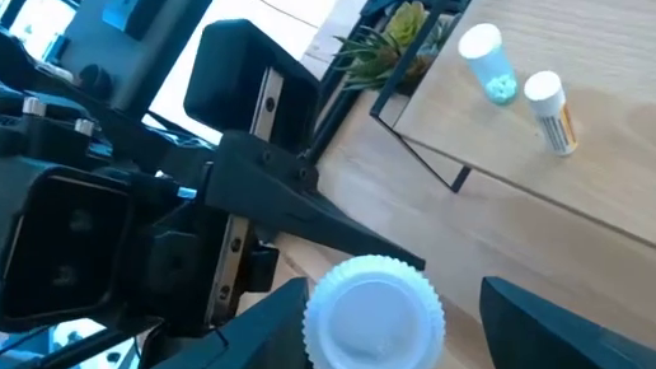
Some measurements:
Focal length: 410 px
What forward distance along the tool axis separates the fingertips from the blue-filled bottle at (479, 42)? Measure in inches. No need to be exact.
8 inches along the approach axis.
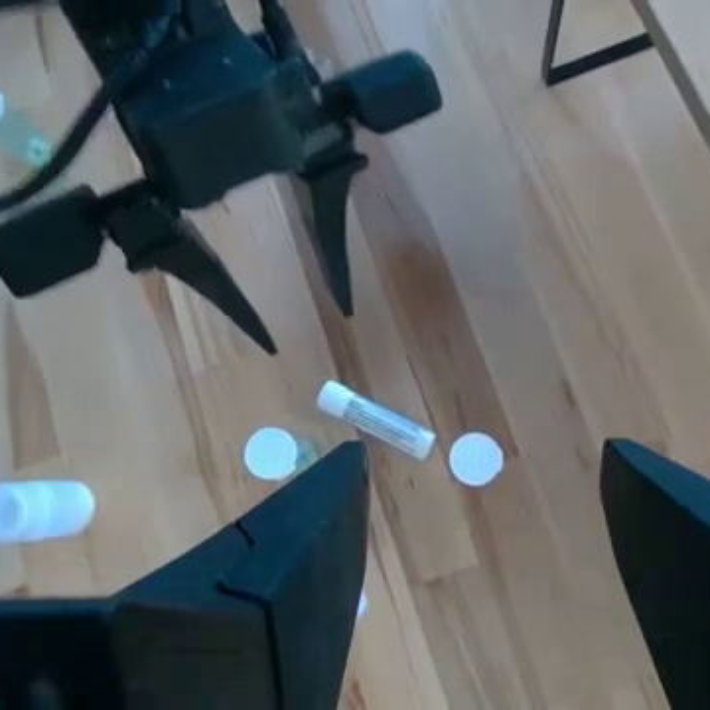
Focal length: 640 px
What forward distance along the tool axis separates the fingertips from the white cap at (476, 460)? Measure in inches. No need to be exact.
9 inches along the approach axis.
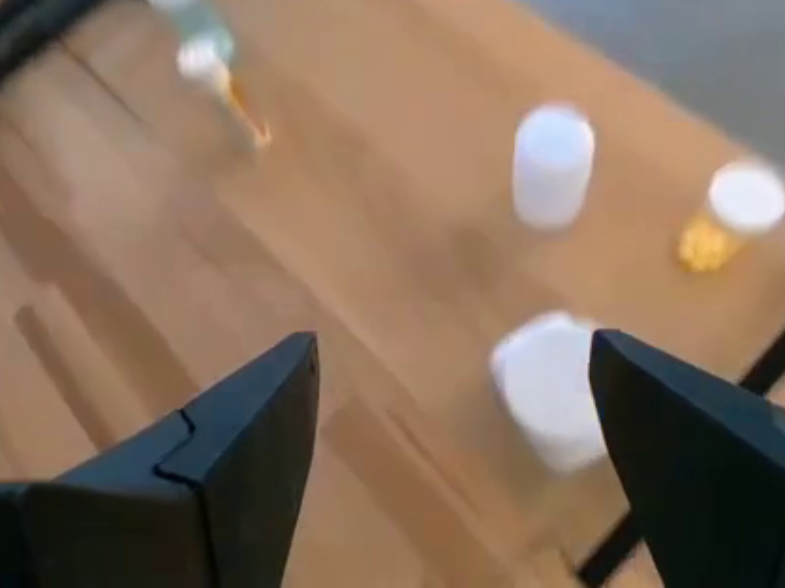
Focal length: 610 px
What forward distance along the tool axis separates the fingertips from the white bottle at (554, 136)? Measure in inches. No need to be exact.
6 inches along the approach axis.
